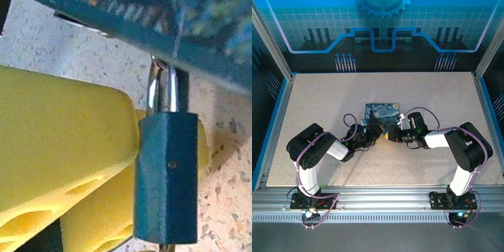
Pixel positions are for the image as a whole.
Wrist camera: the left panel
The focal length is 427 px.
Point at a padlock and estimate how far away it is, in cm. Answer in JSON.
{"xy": [166, 179], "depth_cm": 7.6}
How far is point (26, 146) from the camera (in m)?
0.078
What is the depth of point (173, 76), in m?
0.082
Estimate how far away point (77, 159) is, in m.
0.081
